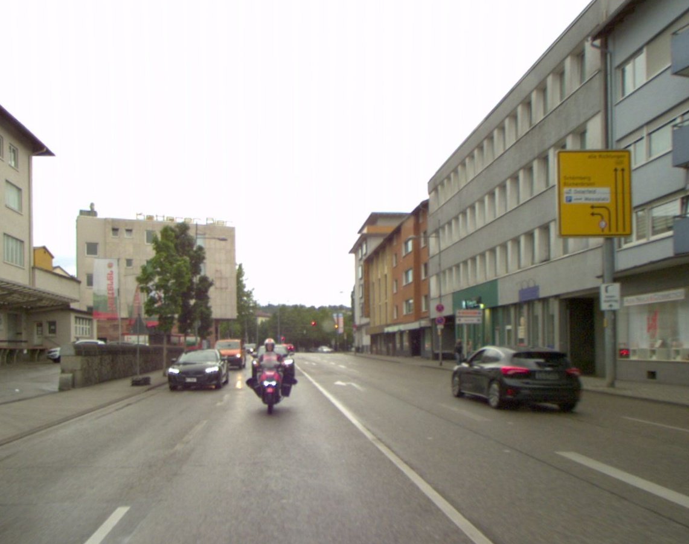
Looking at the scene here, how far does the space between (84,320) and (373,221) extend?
4702 centimetres

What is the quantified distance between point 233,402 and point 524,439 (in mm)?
8634

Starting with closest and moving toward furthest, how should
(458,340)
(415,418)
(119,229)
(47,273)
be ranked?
(415,418) < (458,340) < (47,273) < (119,229)

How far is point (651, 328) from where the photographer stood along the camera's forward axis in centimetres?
2019

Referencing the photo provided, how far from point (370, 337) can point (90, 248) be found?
3805 centimetres

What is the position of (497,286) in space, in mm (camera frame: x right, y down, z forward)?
(8461, 991, 32710)

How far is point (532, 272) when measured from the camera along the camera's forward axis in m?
28.5

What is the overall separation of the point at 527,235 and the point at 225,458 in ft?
81.5

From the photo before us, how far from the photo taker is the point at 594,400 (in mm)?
11182

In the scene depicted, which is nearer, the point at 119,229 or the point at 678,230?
the point at 678,230

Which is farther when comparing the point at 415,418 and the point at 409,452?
the point at 415,418

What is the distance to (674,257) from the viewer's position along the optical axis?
17685 millimetres

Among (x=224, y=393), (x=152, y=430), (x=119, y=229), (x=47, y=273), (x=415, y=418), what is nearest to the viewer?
(x=152, y=430)

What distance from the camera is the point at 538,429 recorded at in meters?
10.1

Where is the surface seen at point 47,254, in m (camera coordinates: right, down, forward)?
(-26.66, -1.57, 46.85)

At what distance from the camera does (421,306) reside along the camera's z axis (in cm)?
4937

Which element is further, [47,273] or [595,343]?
[47,273]

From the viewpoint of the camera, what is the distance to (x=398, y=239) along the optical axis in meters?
58.7

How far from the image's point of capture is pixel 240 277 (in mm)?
78710

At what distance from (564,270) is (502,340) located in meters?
7.80

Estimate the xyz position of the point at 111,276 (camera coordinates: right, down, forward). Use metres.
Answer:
(-11.69, 0.20, 26.35)

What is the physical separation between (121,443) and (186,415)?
3.77 metres

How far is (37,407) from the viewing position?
43.8 feet
